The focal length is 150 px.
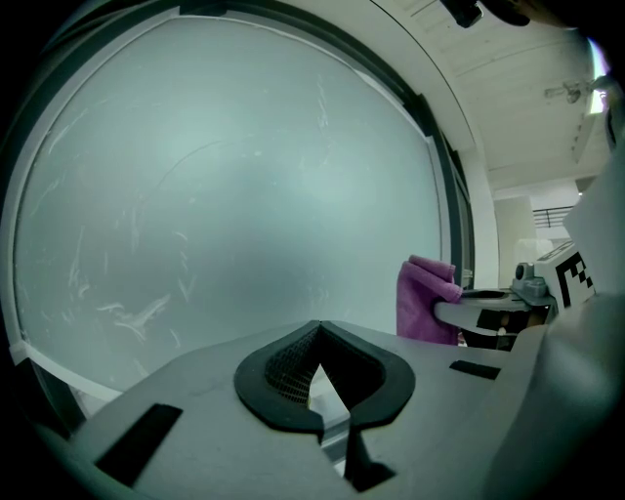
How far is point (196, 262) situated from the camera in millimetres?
192

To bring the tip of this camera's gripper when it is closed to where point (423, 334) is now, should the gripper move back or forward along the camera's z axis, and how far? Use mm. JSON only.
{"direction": "forward", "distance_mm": 40}

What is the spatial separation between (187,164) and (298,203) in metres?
0.21

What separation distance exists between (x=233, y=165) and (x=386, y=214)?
15.98 inches

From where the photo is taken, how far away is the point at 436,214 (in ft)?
2.15

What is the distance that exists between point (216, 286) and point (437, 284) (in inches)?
11.68

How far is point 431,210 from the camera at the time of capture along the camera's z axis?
61.9 cm

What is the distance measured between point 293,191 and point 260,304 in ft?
0.71

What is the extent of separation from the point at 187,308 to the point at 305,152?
14.46 inches

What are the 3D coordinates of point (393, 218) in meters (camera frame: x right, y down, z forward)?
(0.248, -0.094, 0.428)

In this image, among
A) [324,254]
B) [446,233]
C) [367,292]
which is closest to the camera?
[324,254]

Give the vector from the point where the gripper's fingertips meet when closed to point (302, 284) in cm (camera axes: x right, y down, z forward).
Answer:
(-3.1, 1.6, 16.5)

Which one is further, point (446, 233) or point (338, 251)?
point (446, 233)

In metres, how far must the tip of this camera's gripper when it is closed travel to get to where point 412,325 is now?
0.14

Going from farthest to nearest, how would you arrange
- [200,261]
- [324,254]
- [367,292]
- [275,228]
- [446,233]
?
[446,233]
[367,292]
[324,254]
[275,228]
[200,261]

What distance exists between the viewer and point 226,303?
21.1 cm

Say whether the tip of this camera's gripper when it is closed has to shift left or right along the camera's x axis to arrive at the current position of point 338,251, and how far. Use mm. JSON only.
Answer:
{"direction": "right", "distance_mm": 44}

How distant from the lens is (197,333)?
184mm

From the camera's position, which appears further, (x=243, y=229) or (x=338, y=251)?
(x=338, y=251)

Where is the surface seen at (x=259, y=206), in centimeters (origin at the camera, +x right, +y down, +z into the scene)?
(-9.5, -7.2, 24.1)

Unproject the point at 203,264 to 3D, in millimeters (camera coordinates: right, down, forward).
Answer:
(-172, 25, 197)

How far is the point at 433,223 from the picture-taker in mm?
618

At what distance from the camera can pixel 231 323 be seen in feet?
0.70

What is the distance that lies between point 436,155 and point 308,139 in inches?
38.81

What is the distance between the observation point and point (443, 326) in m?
0.13

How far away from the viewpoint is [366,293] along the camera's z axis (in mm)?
359

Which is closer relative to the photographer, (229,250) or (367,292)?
(229,250)
